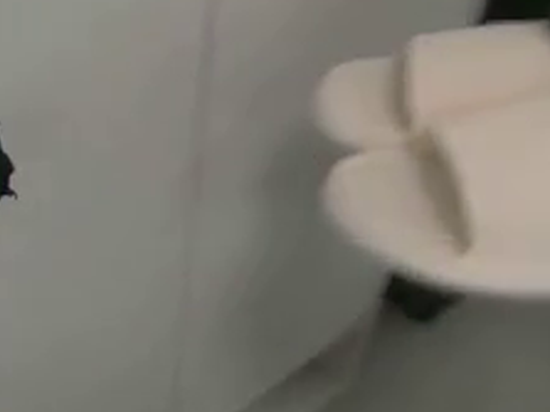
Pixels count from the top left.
The z-distance from the camera to pixel column 99, row 178 is 233 mm.
Weighing pixel column 228, row 243 against pixel column 35, row 33 for camera distance, the nearer is pixel column 35, row 33.
Pixel column 28, row 1 and pixel column 210, row 117 differ in depth, and the closer of them is pixel column 28, row 1.
From the camera's viewpoint, the farther of pixel column 141, row 267 and pixel column 164, row 99 is pixel column 141, row 267.
